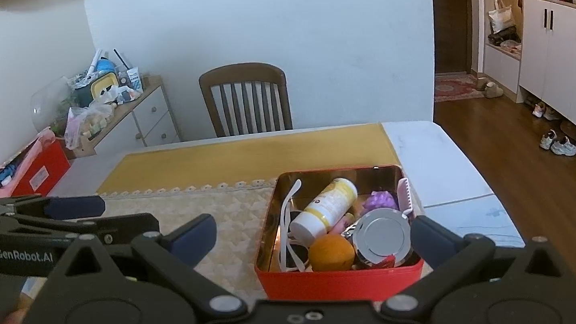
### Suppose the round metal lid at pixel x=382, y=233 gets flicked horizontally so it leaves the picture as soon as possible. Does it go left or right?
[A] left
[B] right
[B] right

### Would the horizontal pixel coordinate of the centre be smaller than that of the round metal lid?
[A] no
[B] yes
[B] yes

